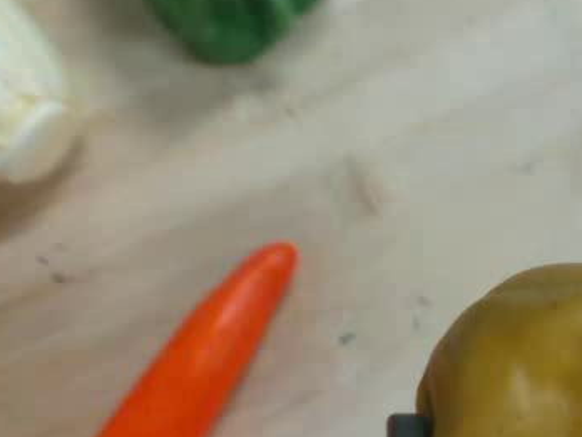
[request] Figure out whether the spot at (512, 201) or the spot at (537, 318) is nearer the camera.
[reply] The spot at (537, 318) sits closer.
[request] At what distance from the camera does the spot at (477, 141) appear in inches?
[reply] Approximately 13.3 inches.
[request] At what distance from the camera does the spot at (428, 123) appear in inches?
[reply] Roughly 13.4 inches from the viewpoint.
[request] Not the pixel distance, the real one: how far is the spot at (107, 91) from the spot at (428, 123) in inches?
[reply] 4.3 inches or so.
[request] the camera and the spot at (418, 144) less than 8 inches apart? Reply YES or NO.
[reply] NO
